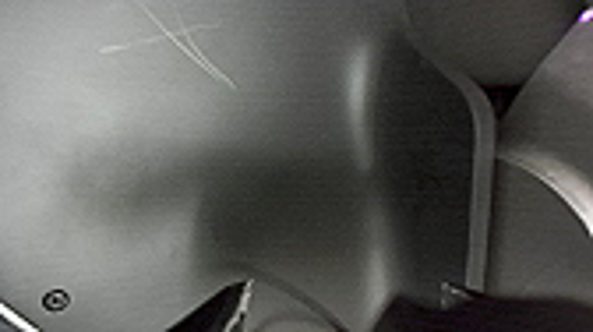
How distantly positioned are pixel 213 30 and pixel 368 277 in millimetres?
143

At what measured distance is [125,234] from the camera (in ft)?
0.445

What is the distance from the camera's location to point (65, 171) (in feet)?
0.414

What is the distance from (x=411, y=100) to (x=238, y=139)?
0.271 ft

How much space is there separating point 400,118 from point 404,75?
0.020 metres

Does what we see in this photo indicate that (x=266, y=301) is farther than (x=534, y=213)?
Yes

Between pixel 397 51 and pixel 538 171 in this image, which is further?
pixel 397 51

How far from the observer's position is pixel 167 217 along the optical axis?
140 mm

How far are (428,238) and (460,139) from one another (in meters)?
0.050

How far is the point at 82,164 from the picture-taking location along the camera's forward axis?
128mm

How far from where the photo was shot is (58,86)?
123 millimetres

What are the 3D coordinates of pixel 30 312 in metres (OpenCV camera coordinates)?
(-0.106, 0.055, 0.126)

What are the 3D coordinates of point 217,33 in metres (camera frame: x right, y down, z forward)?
(-0.033, -0.063, 0.139)

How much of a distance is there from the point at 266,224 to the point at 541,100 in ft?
0.418

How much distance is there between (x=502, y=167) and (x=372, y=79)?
70 millimetres

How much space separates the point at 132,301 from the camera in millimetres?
139

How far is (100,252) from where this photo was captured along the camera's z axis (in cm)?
13.3

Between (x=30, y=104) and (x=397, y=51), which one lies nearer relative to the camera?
(x=30, y=104)

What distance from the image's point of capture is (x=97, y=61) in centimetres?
12.6

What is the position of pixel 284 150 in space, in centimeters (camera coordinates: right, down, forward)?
(-0.4, -1.2, 15.3)

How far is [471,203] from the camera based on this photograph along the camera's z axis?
0.134 metres
